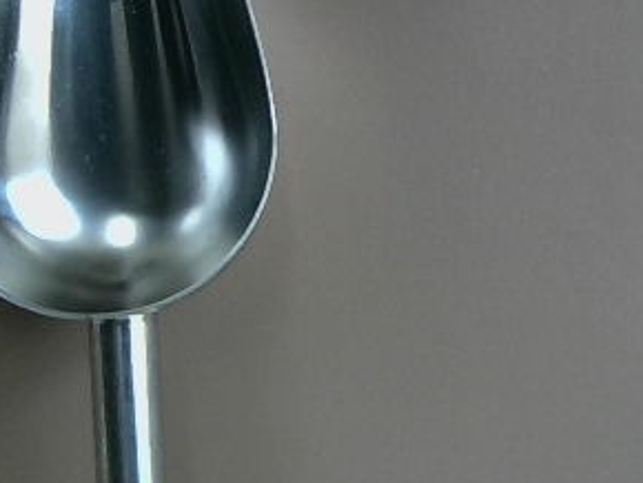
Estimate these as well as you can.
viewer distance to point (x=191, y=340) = 33.5 cm
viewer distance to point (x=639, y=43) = 31.4 cm
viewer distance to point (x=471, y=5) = 31.7 cm
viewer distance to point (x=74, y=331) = 33.9 cm
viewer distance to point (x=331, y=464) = 33.6 cm
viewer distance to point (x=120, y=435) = 30.5 cm
